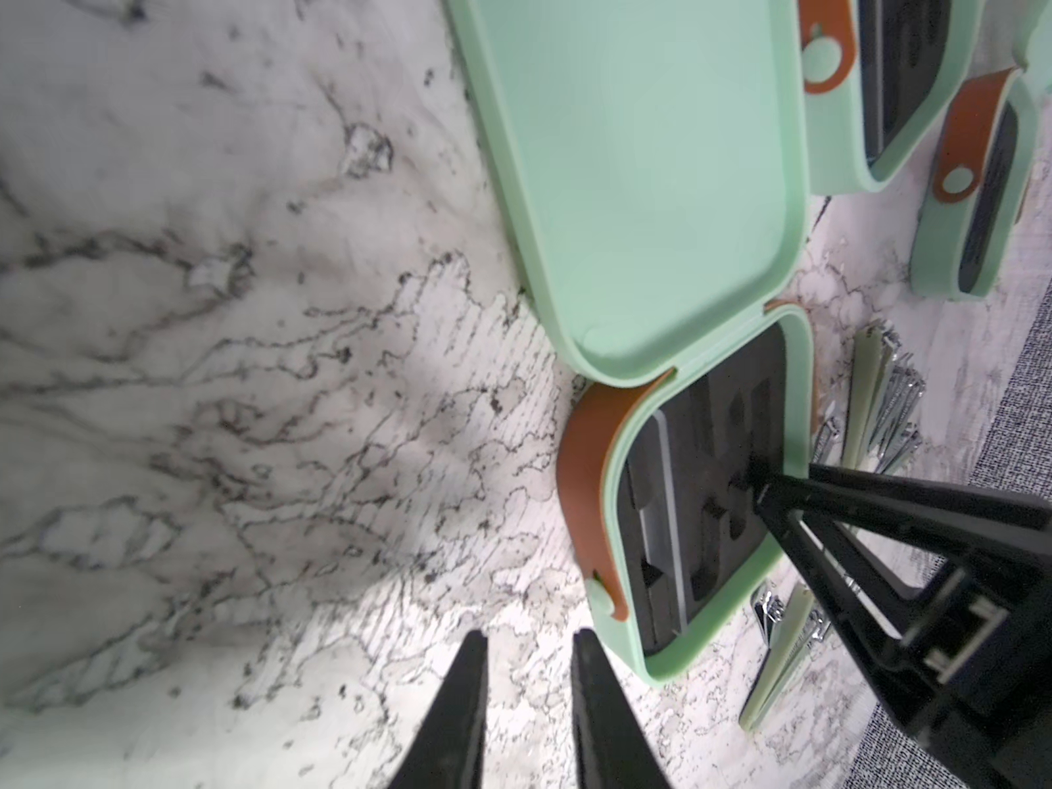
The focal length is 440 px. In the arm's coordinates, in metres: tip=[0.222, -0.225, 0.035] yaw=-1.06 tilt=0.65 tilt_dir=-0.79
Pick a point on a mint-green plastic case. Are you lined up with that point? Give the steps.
Mint-green plastic case: pixel (641, 116)
Going straight down, the gripper lands at: (462, 584)
Error right in the image ~ 0.045 m
Error up in the image ~ 0.105 m
Image right, in the arm's axes = (cos(yaw), sin(yaw)) = (cos(-1.06), sin(-1.06)) = (0.489, -0.872)
Image up, in the arm's axes = (-sin(yaw), cos(yaw)) = (0.872, 0.489)
Move = error right * image right + error up * image up = 0.045 * (0.489, -0.872) + 0.105 * (0.872, 0.489) = (0.114, 0.012) m
Goal = tip + move = (0.222, -0.225) + (0.114, 0.012) = (0.336, -0.213) m
Length of the move = sqrt(0.114**2 + 0.012**2) = 0.115 m
Lined up (within 0.02 m)? 0.115 >= 0.02, so no
